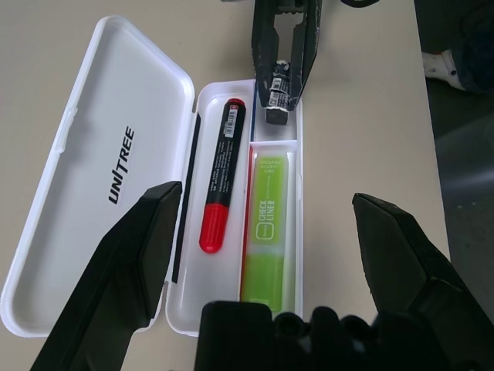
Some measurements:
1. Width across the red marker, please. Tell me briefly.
Looks like 1.6 centimeters.
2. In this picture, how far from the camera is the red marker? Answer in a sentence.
That's 21.5 centimeters.
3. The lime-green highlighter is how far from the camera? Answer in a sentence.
Its depth is about 20.0 centimeters.
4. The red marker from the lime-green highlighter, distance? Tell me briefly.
Straight line: 4.4 centimeters.
